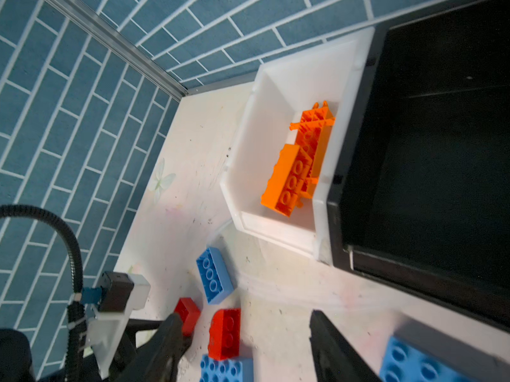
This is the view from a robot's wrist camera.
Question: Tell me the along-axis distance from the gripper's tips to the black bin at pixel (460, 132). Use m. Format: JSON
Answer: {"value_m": 0.119}

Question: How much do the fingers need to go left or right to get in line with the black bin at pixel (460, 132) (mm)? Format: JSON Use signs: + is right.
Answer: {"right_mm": 180}

